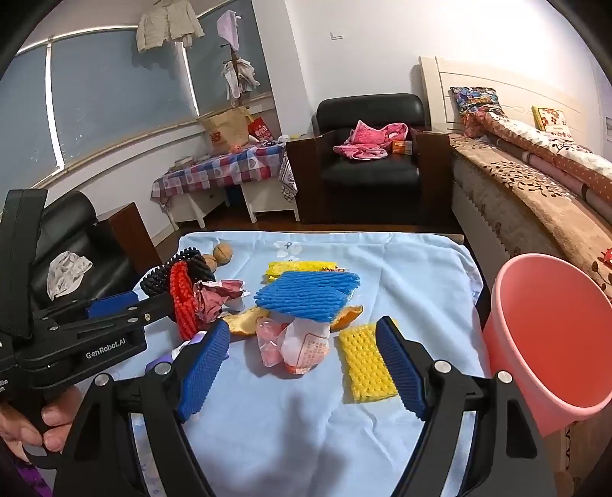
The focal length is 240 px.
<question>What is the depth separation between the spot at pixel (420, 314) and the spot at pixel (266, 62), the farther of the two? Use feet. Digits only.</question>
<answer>3.9</answer>
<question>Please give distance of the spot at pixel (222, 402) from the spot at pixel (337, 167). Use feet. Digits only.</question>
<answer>4.2</answer>
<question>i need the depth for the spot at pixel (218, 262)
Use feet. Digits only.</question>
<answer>1.2</answer>
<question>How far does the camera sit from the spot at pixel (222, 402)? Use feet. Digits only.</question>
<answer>0.6</answer>
